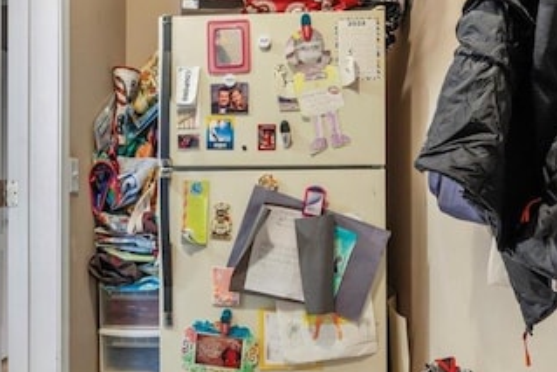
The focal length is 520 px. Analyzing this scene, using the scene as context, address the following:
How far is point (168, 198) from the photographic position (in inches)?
70.2

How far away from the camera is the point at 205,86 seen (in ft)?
5.89

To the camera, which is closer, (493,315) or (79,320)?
(493,315)

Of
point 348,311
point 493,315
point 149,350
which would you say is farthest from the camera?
point 149,350

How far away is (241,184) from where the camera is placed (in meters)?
1.79

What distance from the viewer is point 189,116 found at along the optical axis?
1.80 meters

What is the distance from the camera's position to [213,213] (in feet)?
5.88

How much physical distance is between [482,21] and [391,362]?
1.35 metres

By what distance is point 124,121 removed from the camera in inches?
85.4

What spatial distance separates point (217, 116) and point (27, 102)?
0.64m

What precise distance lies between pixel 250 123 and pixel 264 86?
0.13 m

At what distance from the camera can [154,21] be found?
257 centimetres

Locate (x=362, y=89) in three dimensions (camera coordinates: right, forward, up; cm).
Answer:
(28, 180, 33)

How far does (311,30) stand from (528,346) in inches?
45.9

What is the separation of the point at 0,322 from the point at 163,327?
0.54 metres

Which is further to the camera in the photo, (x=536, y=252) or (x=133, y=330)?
(x=133, y=330)

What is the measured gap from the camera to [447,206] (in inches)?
45.3

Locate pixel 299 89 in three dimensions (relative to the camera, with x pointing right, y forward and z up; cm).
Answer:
(6, 179, 33)

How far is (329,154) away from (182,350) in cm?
85

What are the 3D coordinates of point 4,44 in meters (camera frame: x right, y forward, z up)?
(-0.98, 1.78, 0.51)

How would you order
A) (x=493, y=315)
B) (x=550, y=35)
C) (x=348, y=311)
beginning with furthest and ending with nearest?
(x=348, y=311) > (x=493, y=315) > (x=550, y=35)

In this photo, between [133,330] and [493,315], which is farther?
[133,330]

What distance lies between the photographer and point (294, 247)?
5.81 ft
